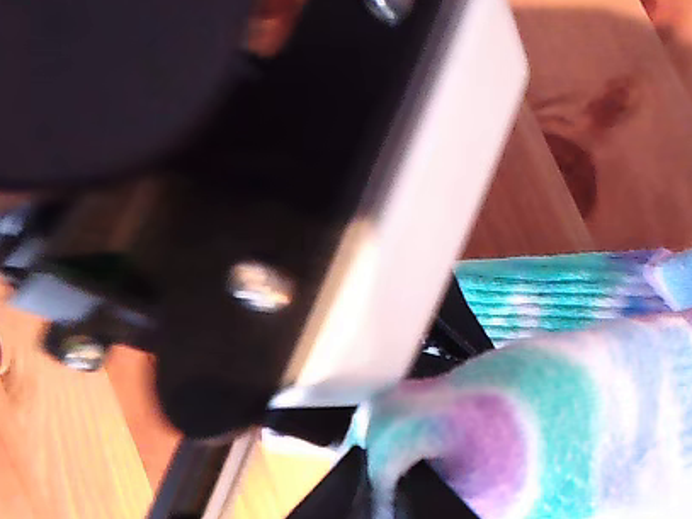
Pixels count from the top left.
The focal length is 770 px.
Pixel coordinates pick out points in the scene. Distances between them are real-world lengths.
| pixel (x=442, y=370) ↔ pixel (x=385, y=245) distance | 4.9 inches |
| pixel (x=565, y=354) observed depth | 5.1 inches |
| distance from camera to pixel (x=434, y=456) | 4.6 inches |
